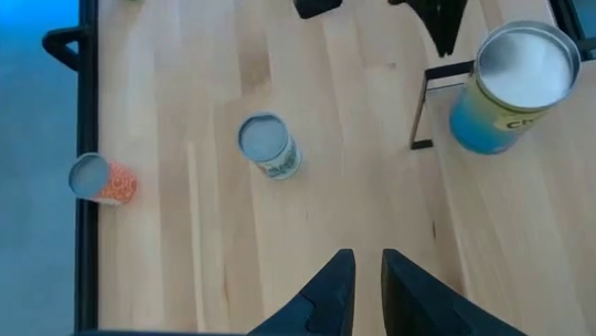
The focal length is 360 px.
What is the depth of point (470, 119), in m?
0.302
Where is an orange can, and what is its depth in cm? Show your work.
Position in the image: (100, 180)
Opposite edges: (93, 201), (111, 162)
Span in pixels = √((111 - 93)² + (201 - 162)²) = 43 px
Real span ≈ 5.9 cm
Depth = focal length × real span / span in pixels = 360 × 5.9 / 43 = 49.4 cm
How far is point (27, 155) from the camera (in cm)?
158.6
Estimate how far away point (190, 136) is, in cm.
54.5
